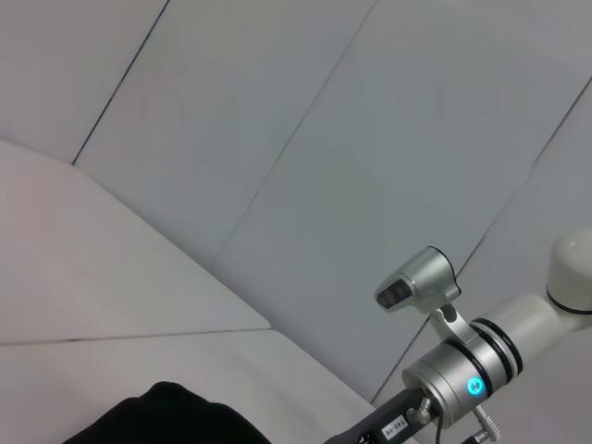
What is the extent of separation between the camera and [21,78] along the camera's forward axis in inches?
37.80

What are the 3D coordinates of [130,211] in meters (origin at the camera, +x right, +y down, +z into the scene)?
(-0.301, -0.026, 1.073)

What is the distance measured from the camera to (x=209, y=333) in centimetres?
74.6

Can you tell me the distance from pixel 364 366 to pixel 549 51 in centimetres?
54.7

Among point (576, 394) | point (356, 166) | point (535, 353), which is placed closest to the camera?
point (535, 353)

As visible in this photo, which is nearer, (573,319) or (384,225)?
(573,319)

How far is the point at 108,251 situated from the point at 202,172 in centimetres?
28.4

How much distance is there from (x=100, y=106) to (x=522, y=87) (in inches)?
29.84

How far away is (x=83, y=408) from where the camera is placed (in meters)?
0.448

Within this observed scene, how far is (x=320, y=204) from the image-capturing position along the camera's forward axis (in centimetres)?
94.4

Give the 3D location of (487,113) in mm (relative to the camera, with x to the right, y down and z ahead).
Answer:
(296, -168, 852)

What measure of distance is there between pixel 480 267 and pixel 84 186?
0.703 metres

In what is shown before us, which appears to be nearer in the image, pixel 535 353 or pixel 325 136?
pixel 535 353

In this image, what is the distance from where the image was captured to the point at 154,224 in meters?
1.065

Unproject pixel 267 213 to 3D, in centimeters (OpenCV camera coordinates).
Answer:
(-3.8, -2.1, 98.0)

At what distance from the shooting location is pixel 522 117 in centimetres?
83.3

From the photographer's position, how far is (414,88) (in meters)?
0.895

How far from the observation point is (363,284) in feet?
2.970

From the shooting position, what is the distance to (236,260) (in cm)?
99.6

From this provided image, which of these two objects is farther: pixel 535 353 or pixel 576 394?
pixel 576 394

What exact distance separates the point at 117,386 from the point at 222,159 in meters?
0.580

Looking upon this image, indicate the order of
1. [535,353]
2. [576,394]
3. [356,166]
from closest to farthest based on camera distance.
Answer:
1. [535,353]
2. [576,394]
3. [356,166]

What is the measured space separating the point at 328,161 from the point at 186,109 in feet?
0.991
